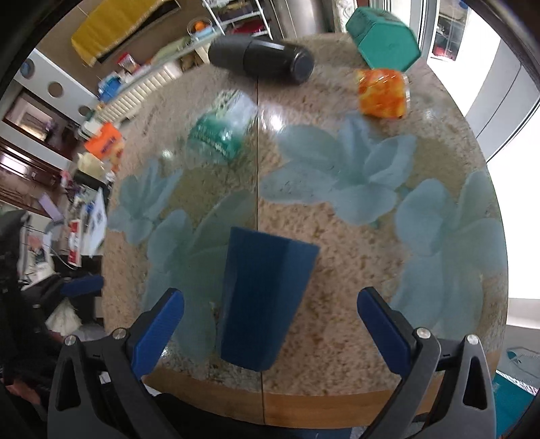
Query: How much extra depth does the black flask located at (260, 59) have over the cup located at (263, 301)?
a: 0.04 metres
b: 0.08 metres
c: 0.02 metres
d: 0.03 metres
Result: b
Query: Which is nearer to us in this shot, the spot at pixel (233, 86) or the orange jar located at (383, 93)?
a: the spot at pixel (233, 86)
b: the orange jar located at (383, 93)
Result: b
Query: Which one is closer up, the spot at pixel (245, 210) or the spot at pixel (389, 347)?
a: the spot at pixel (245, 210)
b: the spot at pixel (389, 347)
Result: b
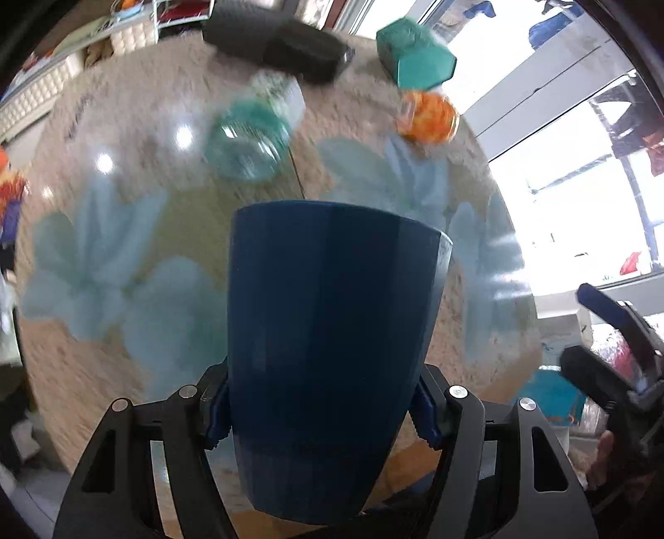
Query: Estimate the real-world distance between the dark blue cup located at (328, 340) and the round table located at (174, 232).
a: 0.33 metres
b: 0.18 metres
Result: b
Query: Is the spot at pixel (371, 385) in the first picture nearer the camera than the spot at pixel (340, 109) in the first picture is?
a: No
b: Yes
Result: b
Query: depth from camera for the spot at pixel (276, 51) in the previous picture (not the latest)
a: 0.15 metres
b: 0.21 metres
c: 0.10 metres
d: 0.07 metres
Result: b
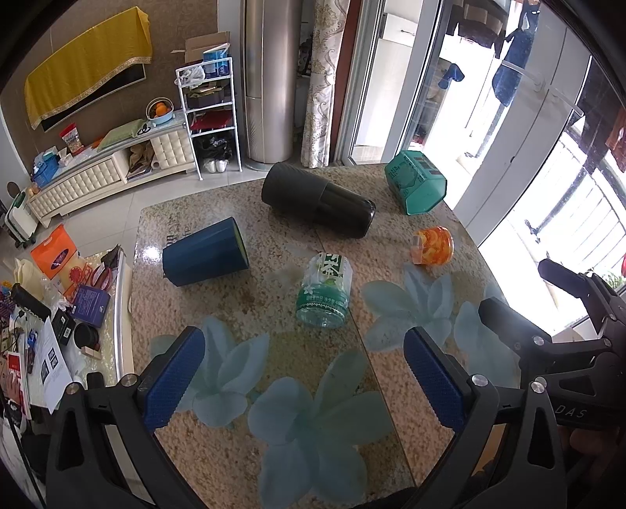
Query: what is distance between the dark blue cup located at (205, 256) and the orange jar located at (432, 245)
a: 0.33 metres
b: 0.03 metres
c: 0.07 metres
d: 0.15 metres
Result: a
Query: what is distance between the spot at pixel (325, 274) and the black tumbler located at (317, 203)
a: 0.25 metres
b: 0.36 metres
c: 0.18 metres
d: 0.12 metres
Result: d
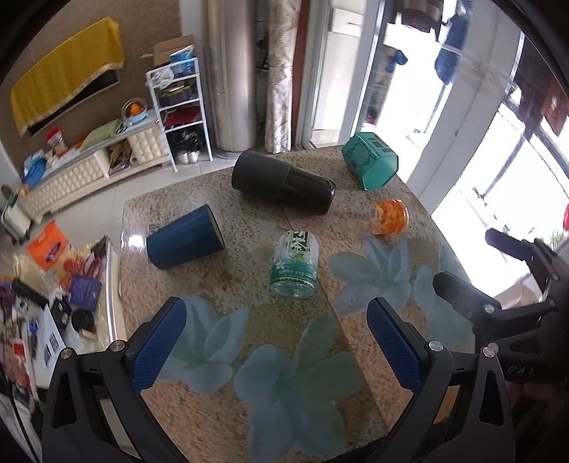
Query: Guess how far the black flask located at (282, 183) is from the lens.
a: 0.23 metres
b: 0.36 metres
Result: b
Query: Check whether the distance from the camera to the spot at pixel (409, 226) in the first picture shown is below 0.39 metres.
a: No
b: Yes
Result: b
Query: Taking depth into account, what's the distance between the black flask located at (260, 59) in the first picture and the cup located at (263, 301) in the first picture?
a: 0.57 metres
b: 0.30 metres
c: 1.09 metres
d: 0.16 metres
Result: b
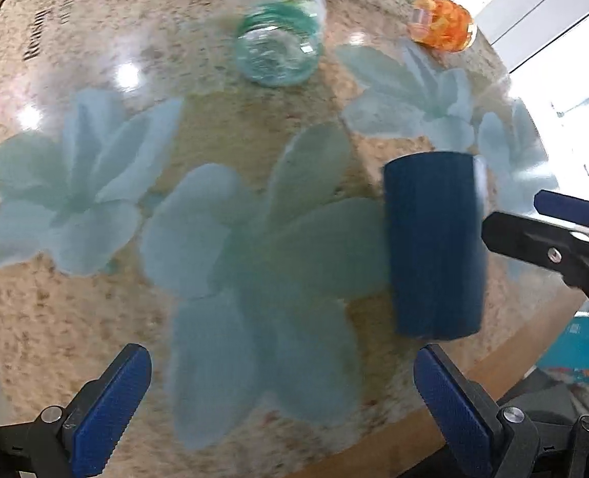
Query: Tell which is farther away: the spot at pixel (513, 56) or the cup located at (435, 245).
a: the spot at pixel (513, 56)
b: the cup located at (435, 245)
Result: a
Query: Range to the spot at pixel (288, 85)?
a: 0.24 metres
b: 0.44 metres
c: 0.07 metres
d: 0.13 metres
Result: a
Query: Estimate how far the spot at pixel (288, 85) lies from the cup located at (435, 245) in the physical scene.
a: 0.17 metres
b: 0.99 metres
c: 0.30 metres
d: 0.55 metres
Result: a
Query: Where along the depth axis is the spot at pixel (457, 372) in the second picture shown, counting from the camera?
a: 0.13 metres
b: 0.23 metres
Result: b
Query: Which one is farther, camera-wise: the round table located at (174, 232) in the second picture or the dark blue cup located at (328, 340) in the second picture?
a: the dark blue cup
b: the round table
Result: b
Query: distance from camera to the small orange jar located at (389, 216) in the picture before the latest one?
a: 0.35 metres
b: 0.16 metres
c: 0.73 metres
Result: a
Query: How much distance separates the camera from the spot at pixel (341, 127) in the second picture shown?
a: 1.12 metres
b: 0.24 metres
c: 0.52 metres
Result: b
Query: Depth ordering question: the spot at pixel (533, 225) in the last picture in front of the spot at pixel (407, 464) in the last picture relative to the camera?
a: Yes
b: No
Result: a
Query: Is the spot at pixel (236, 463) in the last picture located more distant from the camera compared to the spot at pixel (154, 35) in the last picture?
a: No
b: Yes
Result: a
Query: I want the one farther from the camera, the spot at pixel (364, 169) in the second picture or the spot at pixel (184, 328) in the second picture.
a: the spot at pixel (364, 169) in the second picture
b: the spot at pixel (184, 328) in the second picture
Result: a
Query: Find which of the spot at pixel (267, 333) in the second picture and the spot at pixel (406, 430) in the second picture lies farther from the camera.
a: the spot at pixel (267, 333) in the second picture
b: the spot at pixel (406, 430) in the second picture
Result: b
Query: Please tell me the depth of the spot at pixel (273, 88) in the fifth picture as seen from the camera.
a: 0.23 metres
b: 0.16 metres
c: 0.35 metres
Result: a
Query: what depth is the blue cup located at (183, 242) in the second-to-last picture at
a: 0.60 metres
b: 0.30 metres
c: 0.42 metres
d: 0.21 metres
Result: b
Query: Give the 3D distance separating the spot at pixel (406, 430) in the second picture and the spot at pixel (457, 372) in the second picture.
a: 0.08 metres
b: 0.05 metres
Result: a
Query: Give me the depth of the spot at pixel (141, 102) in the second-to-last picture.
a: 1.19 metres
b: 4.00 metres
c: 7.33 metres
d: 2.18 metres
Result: a
